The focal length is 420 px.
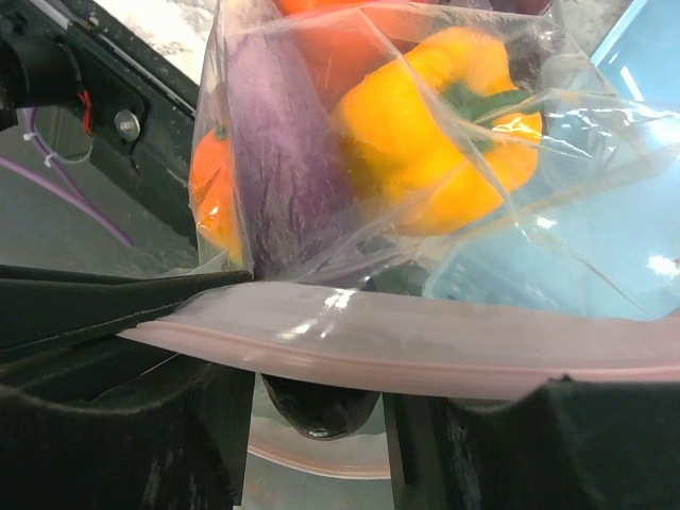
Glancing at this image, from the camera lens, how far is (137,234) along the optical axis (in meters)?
0.483

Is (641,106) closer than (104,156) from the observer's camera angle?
Yes

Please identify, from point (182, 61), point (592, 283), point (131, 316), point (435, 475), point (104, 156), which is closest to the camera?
point (435, 475)

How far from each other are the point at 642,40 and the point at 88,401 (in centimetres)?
33.5

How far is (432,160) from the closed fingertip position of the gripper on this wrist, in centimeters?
7.5

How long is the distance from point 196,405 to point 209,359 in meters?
0.020

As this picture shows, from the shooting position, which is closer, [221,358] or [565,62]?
[221,358]

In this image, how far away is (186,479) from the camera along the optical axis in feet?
0.218

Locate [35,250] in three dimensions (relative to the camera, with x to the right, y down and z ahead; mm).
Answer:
(-425, -11, 568)

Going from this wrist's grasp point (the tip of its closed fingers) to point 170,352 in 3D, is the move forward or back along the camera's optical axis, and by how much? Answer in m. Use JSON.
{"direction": "back", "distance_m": 0.059}

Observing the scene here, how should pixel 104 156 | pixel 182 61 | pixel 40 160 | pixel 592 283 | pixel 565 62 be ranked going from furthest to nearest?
pixel 40 160 > pixel 104 156 > pixel 182 61 > pixel 592 283 > pixel 565 62

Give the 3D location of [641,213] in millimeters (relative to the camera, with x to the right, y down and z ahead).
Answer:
(211, -32, 291)

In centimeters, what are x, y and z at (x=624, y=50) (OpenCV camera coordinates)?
(17.8, -13.1, 26.0)

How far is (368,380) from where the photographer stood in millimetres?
76

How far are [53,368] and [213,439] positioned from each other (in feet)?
0.100

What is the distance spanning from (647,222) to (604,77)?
0.349 ft

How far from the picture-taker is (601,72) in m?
0.267

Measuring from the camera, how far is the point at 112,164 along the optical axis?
0.452m

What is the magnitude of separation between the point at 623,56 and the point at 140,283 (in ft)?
1.020

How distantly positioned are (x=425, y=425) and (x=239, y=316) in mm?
48

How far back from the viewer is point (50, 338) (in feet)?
0.236

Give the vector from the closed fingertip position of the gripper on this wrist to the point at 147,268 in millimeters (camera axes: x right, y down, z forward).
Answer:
(-232, -7, 353)

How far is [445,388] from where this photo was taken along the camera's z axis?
0.239 feet

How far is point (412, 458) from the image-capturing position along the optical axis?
73 mm

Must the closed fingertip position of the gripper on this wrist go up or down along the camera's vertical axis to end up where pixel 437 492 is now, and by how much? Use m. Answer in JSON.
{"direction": "down", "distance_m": 0.017}

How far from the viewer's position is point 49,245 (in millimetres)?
553

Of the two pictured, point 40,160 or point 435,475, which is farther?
point 40,160
